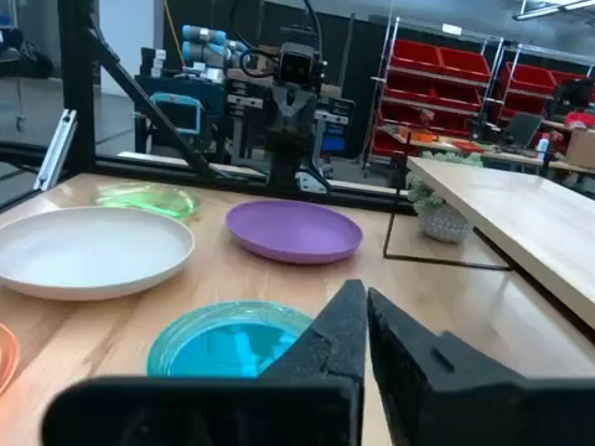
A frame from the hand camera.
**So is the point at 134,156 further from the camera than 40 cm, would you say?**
Yes

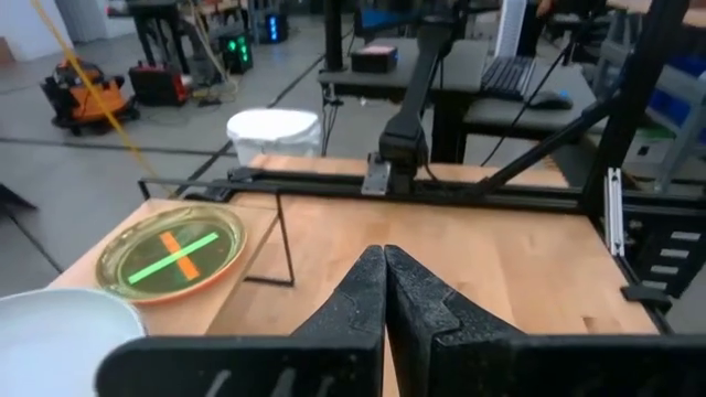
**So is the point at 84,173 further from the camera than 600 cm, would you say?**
No

